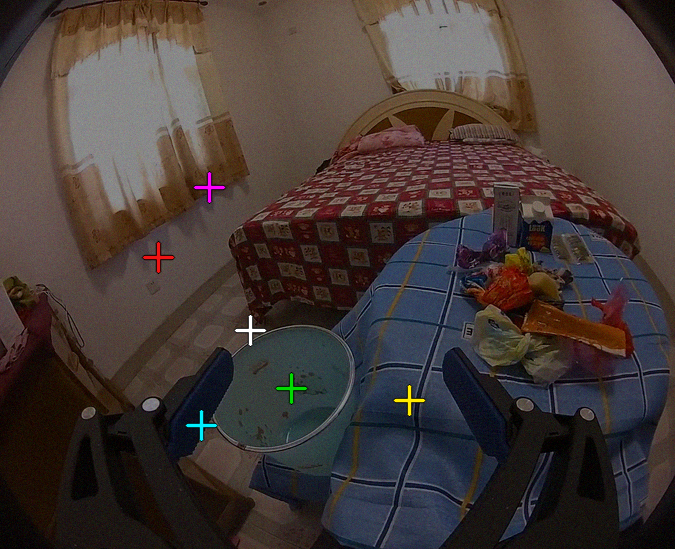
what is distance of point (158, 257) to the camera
1.449 metres
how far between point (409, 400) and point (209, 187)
1.961 metres
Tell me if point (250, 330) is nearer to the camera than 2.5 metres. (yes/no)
yes
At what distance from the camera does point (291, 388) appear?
0.485 metres
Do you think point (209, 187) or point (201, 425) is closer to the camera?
point (201, 425)
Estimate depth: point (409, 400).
0.263 metres
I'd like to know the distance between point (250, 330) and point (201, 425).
1.421 metres
